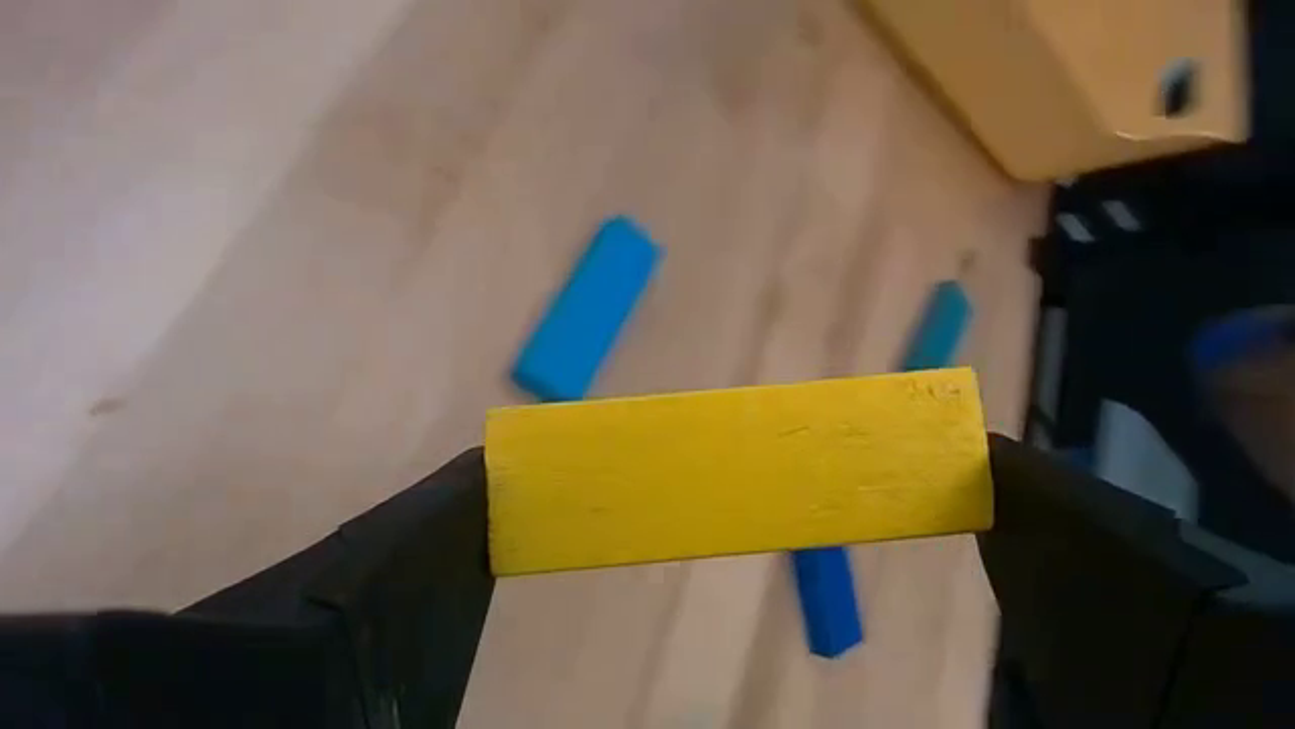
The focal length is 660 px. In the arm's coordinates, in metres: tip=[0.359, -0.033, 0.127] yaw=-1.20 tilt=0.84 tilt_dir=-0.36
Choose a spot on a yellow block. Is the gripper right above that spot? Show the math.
Yellow block: pixel (739, 472)
Spot straight below the gripper: (713, 485)
Offset right in the image ≈ -0.007 m (measured parallel to the ground, though from here the point appears right of the landing spot)
Offset up in the image ≈ 0.001 m
Image right, in the arm's axes = (cos(yaw), sin(yaw)) = (cos(-1.20), sin(-1.20)) = (0.362, -0.932)
Image up, in the arm's axes = (-sin(yaw), cos(yaw)) = (0.932, 0.362)
Move = offset right · image right + offset up · image up = -0.007 · (0.362, -0.932) + 0.001 · (0.932, 0.362) = (-0.002, 0.007) m
Goal = tip + move = (0.359, -0.033) + (-0.002, 0.007) = (0.357, -0.026) m
Distance to move = √((-0.002)² + 0.007²) = 0.007 m
Lined up (within 0.02 m)? 0.007 < 0.02, so yes
